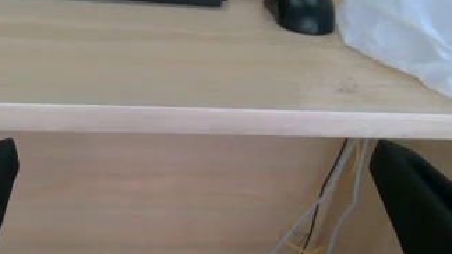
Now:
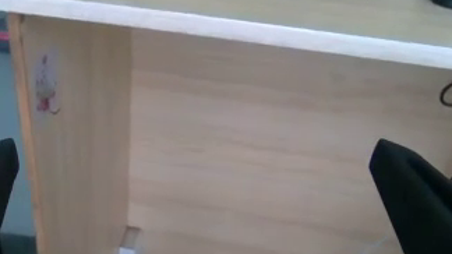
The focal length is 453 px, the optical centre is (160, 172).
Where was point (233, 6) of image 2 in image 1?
[1, 72]
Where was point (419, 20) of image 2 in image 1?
[264, 57]
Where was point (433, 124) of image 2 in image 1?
hidden
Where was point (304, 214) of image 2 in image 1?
[189, 235]
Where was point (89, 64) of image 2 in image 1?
out of view
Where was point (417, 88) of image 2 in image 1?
hidden
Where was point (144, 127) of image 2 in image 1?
out of view
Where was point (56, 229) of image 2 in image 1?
out of view
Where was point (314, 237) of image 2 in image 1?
out of view
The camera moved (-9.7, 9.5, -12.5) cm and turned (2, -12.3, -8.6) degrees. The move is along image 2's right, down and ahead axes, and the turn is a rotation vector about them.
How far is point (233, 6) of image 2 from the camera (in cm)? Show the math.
In image 1: (1, 72)
Lens distortion: small
Without the rotation = (1, 72) rotated by (-2, 12.3, 8.6) degrees = (119, 78)
Shift in x = 119 − 233 = -114 px
Pixels from centre = 119 − 160 = -41 px
Depth = (focal length × move right − pixels from centre × move ahead) ÷ shift = (453 × (-9.7) − (-41) × (-12.5)) ÷ (-114) = (-4394.1 − 512.5) ÷ (-114) = -4906.6 ÷ (-114) = 43.0 cm
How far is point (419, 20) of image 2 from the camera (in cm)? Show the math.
In image 1: (264, 57)
Lens distortion: too large to triangulate
Estimated depth ≈ 43.2 cm
